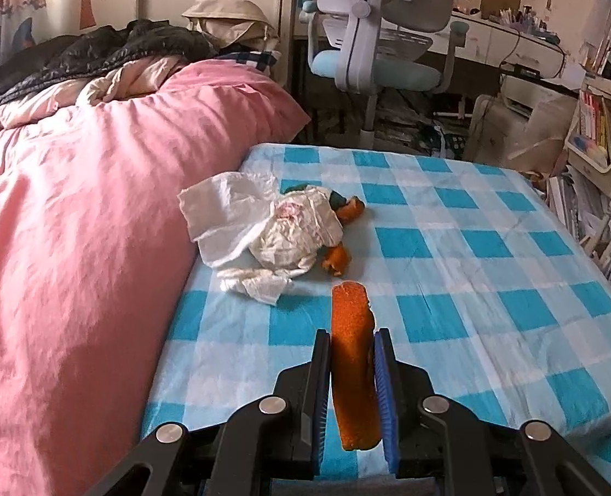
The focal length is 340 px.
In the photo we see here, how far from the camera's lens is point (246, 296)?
11.52 inches

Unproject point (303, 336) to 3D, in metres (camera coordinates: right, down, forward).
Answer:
(-0.003, 0.069, 0.261)

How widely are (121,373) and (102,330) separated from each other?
0.112 ft

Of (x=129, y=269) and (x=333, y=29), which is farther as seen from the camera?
(x=333, y=29)

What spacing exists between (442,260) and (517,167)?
944mm

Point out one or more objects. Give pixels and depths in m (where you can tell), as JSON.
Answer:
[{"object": "pink bed", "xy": [50, 239]}, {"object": "desk chair", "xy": [384, 20]}, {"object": "blue checked table", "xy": [488, 250], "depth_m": 0.359}]

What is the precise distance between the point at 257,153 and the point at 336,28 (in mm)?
582

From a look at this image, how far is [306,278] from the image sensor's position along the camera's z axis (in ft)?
1.037

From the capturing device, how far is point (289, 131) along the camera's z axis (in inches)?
34.29

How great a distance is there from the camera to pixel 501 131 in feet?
3.646

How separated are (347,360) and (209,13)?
49.71 inches

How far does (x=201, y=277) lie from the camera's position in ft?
1.005

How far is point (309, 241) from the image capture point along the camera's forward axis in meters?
0.313

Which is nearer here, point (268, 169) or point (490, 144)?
point (268, 169)

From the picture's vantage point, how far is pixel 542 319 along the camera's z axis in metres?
0.270

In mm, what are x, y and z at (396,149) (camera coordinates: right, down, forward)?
(347, -387, 1250)

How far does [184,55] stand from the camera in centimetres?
79.4

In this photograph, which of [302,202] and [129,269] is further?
[302,202]
